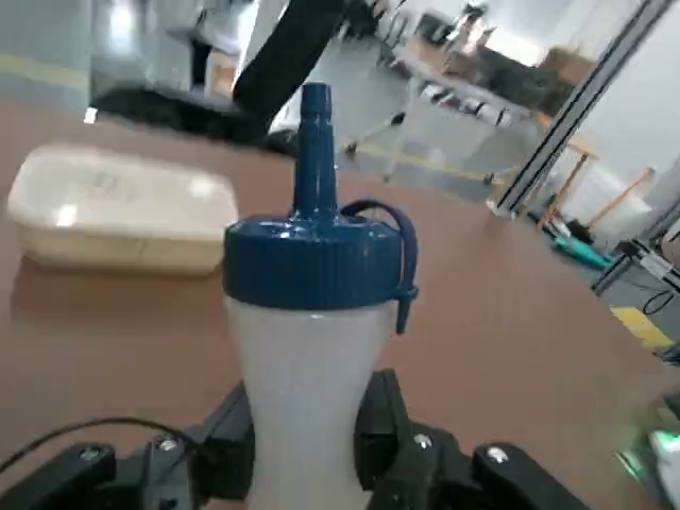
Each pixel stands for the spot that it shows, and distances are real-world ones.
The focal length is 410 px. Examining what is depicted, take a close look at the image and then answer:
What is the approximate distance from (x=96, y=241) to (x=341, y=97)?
3.868 m

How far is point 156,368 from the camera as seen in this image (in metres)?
0.349

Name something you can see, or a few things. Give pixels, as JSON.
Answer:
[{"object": "transparent sauce bottle", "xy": [307, 351]}]

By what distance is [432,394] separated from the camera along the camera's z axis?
445mm

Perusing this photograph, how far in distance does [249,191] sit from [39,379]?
1.235 ft

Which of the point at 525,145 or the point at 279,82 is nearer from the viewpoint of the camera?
the point at 279,82

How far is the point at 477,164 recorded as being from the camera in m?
3.479

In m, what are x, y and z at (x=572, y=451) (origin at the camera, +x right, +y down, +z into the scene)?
(0.258, 0.216, 0.460)

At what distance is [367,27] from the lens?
5466mm

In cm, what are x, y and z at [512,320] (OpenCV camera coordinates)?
(25.8, 9.3, 62.3)

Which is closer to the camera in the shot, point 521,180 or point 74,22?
point 521,180

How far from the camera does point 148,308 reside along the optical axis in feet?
1.285

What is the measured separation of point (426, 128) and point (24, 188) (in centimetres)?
265.0

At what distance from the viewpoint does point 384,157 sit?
10.571ft

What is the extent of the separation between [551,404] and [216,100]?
98.5 cm

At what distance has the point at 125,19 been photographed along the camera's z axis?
3.523m

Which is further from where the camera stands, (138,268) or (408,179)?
(408,179)

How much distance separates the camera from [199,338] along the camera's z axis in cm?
38.8
